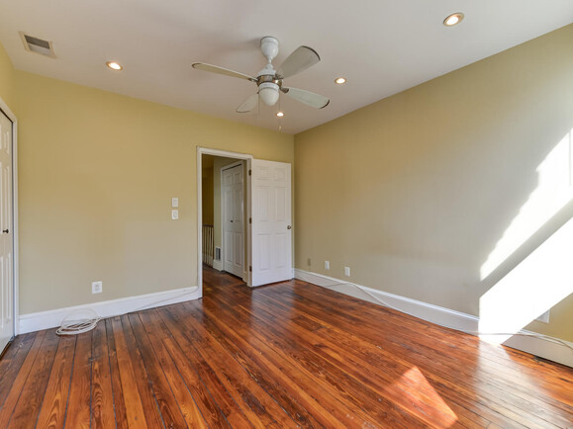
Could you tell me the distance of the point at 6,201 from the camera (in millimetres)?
2354

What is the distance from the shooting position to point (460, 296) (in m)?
2.58

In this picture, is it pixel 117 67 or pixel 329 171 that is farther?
pixel 329 171

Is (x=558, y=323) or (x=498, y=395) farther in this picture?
(x=558, y=323)

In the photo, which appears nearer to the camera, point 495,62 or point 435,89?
point 495,62

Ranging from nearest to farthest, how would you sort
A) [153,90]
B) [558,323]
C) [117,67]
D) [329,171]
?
[558,323] < [117,67] < [153,90] < [329,171]

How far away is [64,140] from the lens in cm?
282

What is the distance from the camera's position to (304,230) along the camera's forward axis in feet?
14.9

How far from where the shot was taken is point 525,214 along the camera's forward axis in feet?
7.15

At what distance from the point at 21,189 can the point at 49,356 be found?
64.1 inches

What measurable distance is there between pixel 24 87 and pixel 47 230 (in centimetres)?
145

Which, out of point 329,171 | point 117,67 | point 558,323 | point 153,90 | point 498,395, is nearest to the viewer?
point 498,395

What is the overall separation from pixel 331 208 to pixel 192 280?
2.29 metres

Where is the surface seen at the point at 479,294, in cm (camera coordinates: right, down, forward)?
(184, 76, 245)

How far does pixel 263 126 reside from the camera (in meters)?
4.25

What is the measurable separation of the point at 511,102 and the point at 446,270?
65.2 inches

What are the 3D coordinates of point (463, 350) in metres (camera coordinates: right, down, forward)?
(1.54, 1.18, 2.23)

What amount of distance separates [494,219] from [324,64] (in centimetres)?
215

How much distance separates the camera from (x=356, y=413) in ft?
5.08

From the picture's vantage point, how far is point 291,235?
15.2ft

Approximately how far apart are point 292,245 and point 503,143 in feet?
10.6

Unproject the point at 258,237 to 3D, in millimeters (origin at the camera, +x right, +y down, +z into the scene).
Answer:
(-450, 378, 4229)

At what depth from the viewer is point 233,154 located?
13.1 feet
